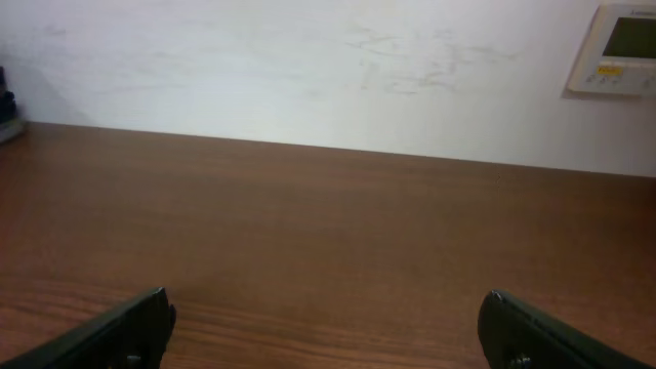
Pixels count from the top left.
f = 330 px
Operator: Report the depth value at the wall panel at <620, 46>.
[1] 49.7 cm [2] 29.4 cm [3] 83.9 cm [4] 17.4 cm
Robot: 1
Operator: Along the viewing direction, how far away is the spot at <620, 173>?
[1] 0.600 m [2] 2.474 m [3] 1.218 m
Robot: 1
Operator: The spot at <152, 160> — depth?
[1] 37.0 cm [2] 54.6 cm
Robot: 2
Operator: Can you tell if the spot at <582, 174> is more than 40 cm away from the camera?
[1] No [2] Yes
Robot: 2
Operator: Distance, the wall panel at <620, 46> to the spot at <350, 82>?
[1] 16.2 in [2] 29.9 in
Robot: 1
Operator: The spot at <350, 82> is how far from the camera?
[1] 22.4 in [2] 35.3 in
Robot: 1
